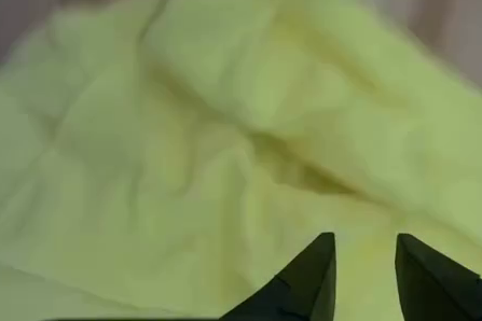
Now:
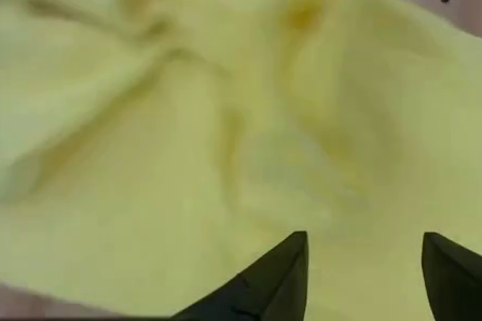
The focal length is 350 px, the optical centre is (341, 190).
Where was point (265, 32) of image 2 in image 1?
out of view
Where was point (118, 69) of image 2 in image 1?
hidden
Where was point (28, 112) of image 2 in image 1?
[377, 303]
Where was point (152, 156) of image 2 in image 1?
out of view
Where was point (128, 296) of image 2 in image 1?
out of view
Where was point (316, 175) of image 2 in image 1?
out of view
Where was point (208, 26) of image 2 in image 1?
out of view
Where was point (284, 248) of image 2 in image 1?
on the gripper
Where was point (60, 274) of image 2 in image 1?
out of view
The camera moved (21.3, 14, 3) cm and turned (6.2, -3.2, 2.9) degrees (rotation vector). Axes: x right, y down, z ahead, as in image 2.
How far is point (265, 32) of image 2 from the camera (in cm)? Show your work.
Match in image 1: out of view, so can't triangulate
Depth ≈ 23.5 cm
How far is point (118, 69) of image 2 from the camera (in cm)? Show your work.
Match in image 1: hidden, so can't triangulate
Depth ≈ 20.6 cm
